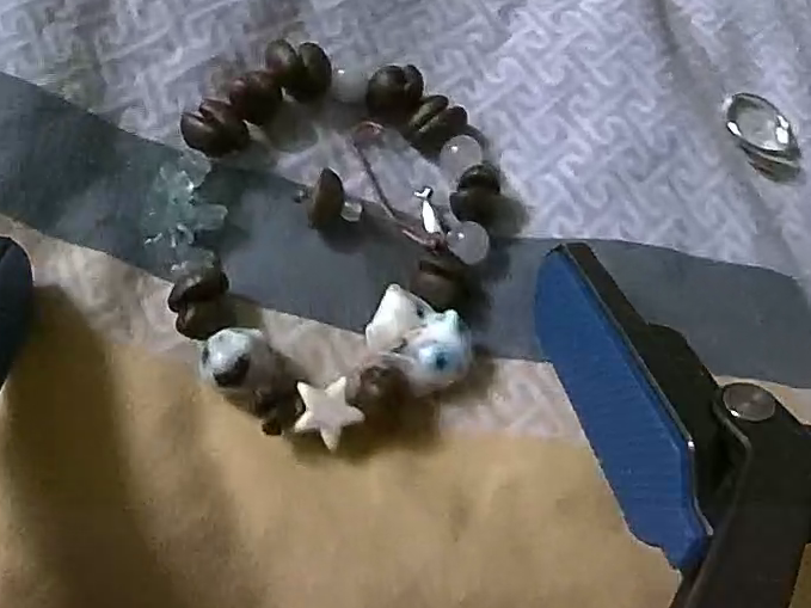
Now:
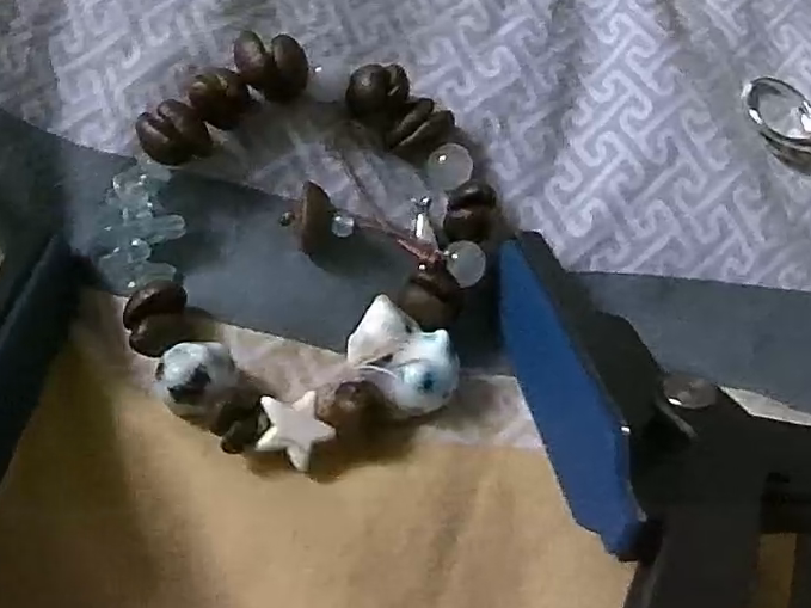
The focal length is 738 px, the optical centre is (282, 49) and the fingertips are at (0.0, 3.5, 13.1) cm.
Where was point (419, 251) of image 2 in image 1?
[423, 238]
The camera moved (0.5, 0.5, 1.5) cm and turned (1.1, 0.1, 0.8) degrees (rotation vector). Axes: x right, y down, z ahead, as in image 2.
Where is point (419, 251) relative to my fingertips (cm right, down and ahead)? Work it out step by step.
Match in image 1: (423, 238)
Lens distortion: small
With the camera's turn undone = (423, 238) rotated by (-1.1, -0.1, -0.8) degrees = (425, 251)
Shift in x = 425 - 419 = 6 px, too small to triangulate
Estimated depth ≈ 10.3 cm
Right of the camera = (x - centre x) · depth / focal length = (419 - 282) · 10.3 / 738 = 1.9 cm
Down from the camera = (y - centre y) · depth / focal length = (251 - 49) · 10.3 / 738 = 2.8 cm
From the fingertips = (right, down, depth) - fingertips = (1.9, 2.8, 10.3) - (0.0, 3.5, 13.1) = (1.9, -0.7, -2.8) cm
Between the fingers? maybe
